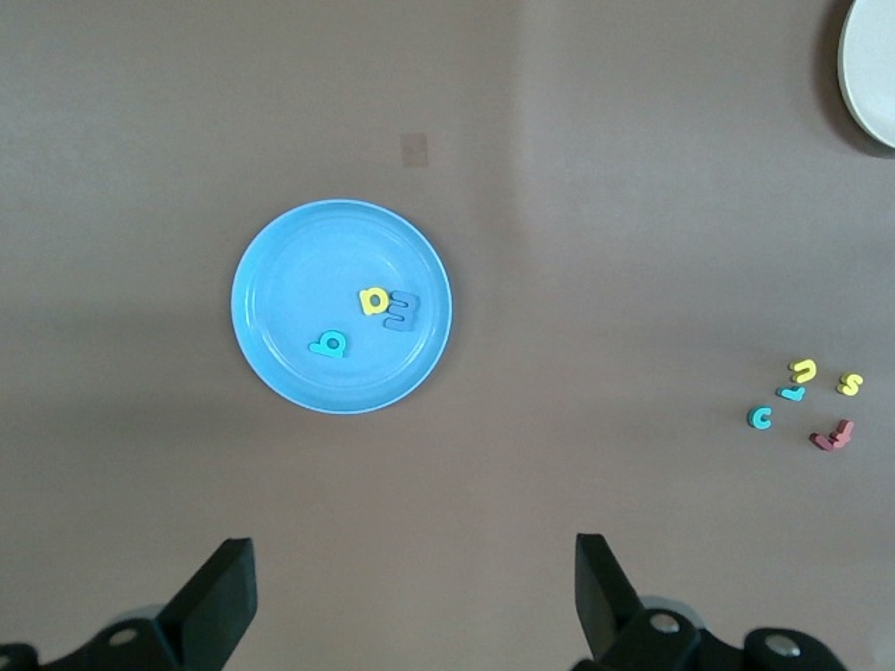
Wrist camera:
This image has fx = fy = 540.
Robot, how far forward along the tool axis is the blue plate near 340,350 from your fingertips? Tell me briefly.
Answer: 0.356 metres more.
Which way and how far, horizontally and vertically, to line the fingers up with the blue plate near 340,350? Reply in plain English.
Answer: 0.097 metres to the left and 0.023 metres up in the gripper's frame.
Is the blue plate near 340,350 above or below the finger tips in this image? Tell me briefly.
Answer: The blue plate near 340,350 appears above the finger tips in the image.
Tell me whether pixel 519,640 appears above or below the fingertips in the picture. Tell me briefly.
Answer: In the picture, pixel 519,640 is below the fingertips.
